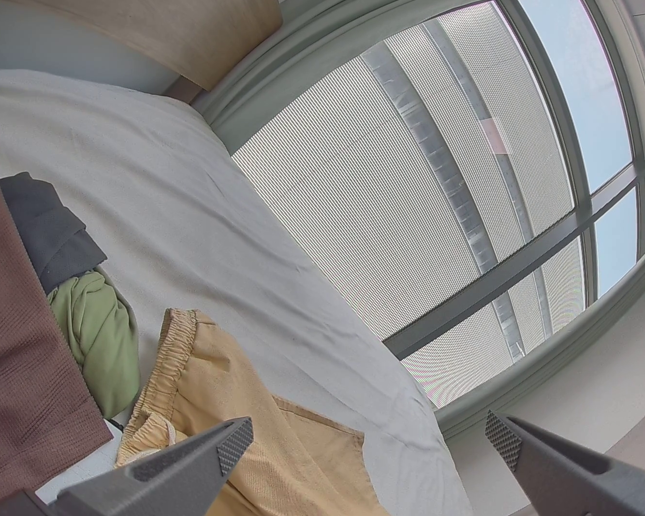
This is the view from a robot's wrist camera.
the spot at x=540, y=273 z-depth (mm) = 1256
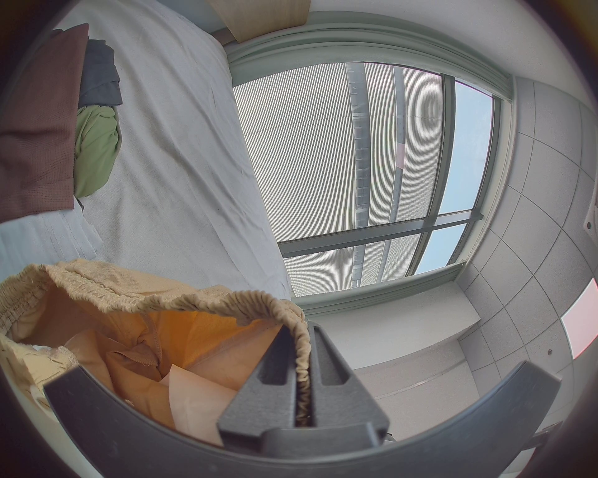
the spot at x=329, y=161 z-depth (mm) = 1119
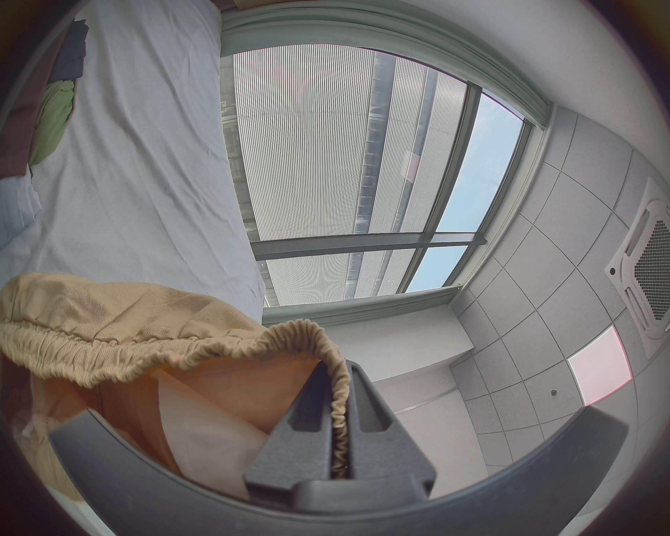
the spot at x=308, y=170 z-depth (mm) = 1120
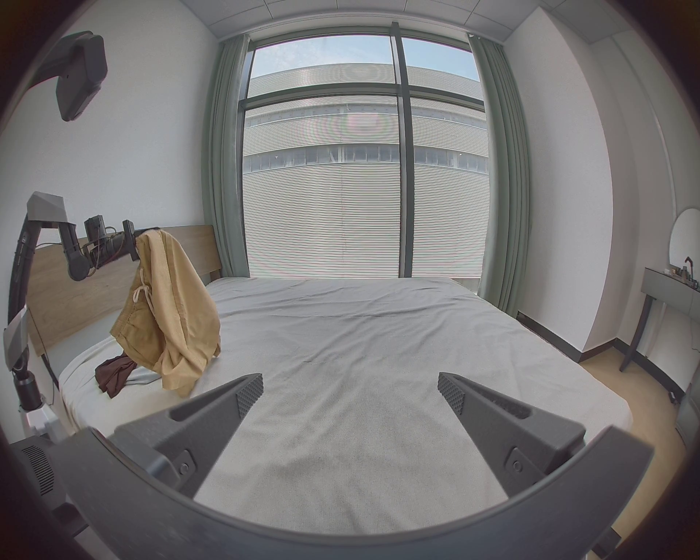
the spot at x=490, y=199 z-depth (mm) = 1243
